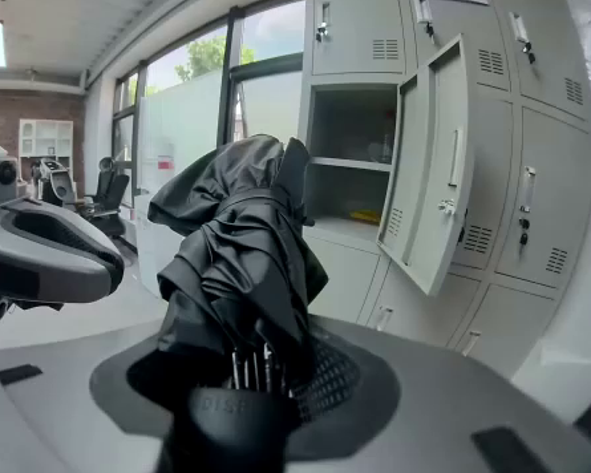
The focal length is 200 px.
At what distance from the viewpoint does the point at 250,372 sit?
8.7 centimetres

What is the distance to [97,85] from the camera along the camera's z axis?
5.561 ft

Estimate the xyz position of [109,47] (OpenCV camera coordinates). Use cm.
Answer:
(-252.1, -270.4, 129.3)

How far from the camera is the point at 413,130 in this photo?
0.397 metres

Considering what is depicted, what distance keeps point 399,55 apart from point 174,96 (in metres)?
2.222

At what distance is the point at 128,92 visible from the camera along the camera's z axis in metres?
1.909

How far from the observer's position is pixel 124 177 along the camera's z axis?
141.9 cm

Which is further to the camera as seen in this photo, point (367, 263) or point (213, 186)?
point (367, 263)

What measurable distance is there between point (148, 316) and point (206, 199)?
1564mm

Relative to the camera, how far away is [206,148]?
1.561 m

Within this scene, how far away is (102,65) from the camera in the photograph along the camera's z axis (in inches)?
58.41

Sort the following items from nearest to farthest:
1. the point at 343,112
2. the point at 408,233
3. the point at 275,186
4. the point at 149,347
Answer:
the point at 149,347, the point at 275,186, the point at 408,233, the point at 343,112

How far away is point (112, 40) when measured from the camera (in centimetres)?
122.1

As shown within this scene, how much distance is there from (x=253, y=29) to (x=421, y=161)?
6.028 ft

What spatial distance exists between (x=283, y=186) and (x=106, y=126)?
3.906 meters

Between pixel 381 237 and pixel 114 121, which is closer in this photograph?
pixel 381 237

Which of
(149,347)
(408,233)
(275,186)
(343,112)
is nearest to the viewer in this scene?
(149,347)

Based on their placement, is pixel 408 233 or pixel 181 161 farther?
pixel 181 161

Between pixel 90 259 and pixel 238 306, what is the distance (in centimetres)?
8.9

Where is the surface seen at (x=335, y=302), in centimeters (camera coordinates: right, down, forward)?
(12.8, 20.7, 64.1)

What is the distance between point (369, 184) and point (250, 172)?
2.835ft

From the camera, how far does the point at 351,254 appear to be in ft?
1.919

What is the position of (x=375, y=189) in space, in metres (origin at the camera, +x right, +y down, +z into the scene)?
(0.361, -0.201, 0.883)
